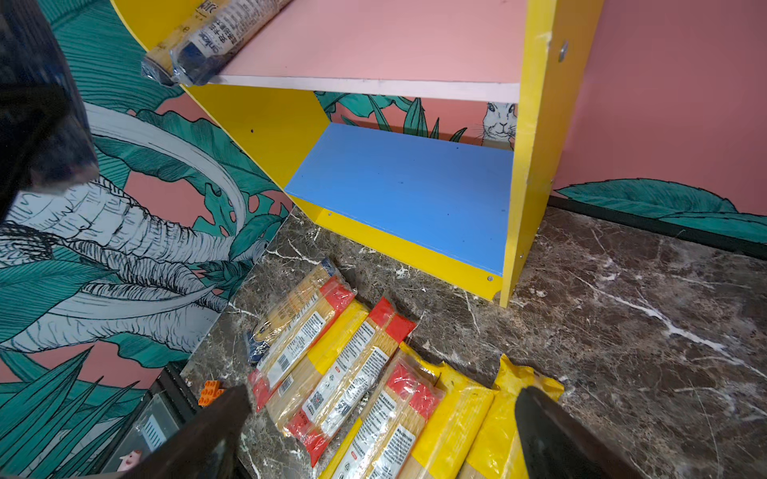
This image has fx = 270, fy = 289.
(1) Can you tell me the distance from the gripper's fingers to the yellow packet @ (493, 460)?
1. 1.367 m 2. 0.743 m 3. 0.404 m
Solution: 3.
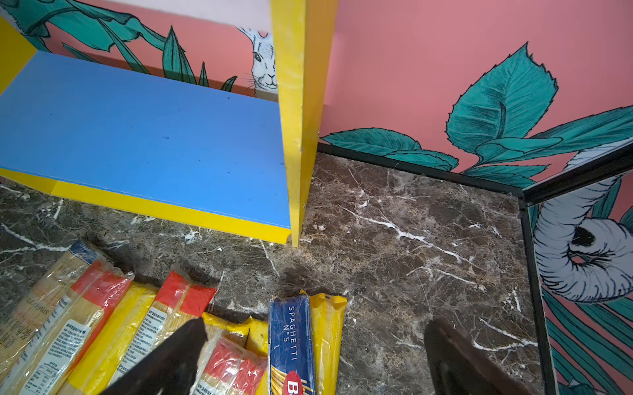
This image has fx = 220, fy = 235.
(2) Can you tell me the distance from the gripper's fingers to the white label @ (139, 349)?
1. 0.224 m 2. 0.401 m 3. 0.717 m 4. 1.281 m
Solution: 2.
